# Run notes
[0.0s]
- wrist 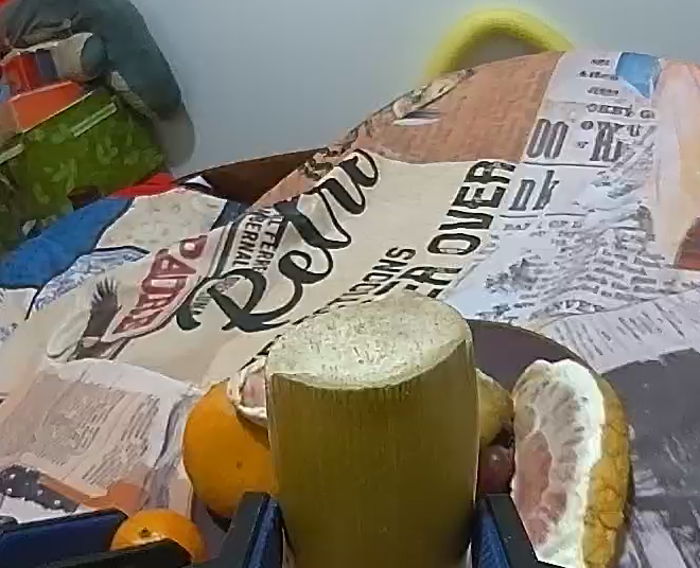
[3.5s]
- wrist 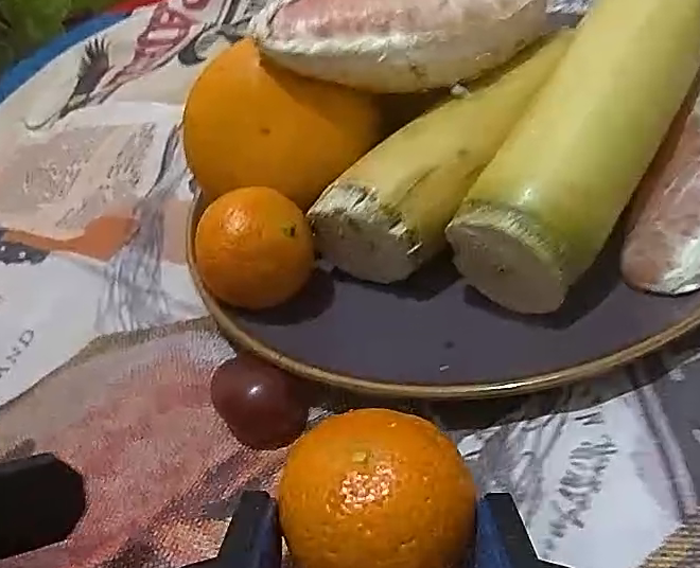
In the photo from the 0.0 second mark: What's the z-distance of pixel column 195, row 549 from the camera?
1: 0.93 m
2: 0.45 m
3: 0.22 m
3
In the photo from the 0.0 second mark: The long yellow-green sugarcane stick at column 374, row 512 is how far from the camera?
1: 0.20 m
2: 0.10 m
2
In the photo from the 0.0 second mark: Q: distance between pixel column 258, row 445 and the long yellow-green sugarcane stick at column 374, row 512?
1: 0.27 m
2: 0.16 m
2
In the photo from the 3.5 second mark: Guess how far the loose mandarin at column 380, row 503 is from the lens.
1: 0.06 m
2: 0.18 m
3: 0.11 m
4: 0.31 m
3
